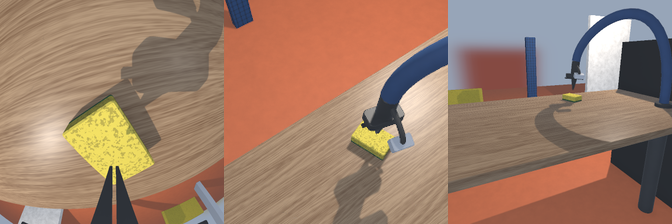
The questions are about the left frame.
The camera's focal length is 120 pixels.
Distance from the fingertips to the sponge at pixel (108, 140): 1.3in.
